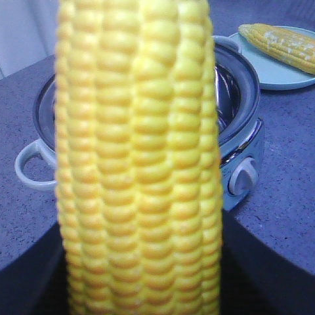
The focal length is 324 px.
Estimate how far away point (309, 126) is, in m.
0.46
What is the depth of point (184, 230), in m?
0.08
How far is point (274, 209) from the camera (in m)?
0.37
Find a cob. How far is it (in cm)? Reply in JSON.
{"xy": [137, 151], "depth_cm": 7.6}
